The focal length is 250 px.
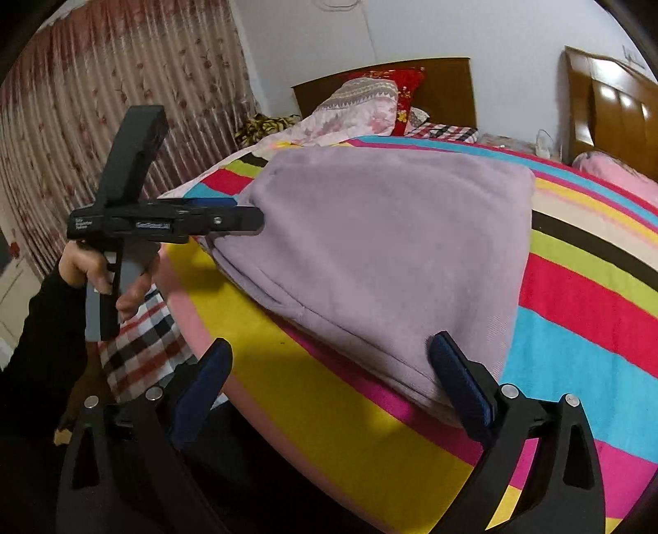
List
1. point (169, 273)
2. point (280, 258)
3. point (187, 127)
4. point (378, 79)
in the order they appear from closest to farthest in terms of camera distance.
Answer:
1. point (280, 258)
2. point (169, 273)
3. point (378, 79)
4. point (187, 127)

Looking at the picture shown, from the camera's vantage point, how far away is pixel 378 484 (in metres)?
0.084

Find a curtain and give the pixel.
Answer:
[82,123]

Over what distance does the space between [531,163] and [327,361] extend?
1.450 ft

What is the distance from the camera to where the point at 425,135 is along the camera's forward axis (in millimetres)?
1095

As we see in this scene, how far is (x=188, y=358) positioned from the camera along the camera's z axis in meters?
0.407

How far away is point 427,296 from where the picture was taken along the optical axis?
127mm

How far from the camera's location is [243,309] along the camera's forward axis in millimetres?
197

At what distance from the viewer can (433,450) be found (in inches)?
3.54

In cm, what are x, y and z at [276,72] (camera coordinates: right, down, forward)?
(-47.9, -180.7, 172.9)

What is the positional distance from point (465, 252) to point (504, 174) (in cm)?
12.1

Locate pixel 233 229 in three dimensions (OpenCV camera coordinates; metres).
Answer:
(-0.070, -0.032, 0.176)

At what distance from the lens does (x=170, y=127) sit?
4.818 ft

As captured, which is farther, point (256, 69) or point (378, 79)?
point (256, 69)

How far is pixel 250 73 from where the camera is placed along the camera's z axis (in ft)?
5.876

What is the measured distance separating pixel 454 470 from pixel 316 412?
3.04 inches

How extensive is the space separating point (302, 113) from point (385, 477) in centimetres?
234.2

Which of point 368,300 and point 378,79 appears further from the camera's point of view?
point 378,79
